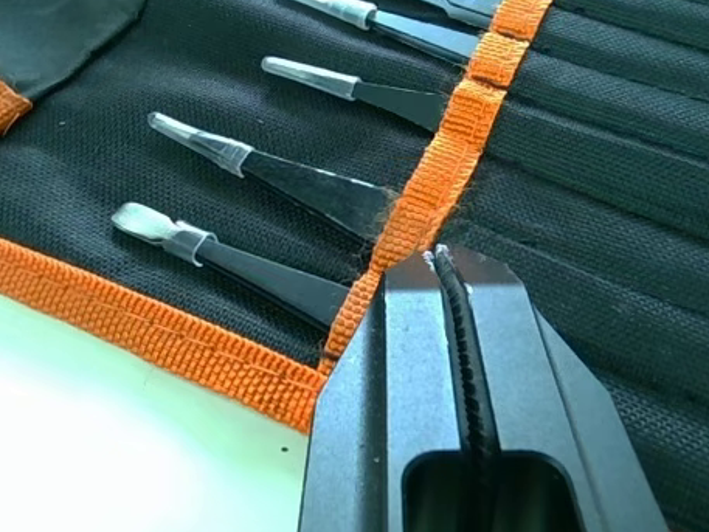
**Question:** in the picture how much farther away the surface at (33,151) is than the surface at (649,363)
**Answer:** 1.2 in

**Question:** What's the spatial distance between the surface at (466,239) and the surface at (517,416)?
**Answer:** 2.1 in

**Question:** From where this photo was taken, how far away is the surface at (466,239)?
**Answer:** 4.4 in

**Question:** Where along the depth axis is the surface at (605,207), counting from the camera?
**Answer:** 4.3 in

**Question:** How much depth separates the surface at (517,416) from the surface at (708,416)?
**Answer:** 1.3 in

**Question:** how far is the surface at (33,151) from the surface at (605,207) in real life
**Answer:** 4.6 in

**Question:** Distance between the surface at (649,363) and the surface at (708,416) please
**Answer:** 0.5 in

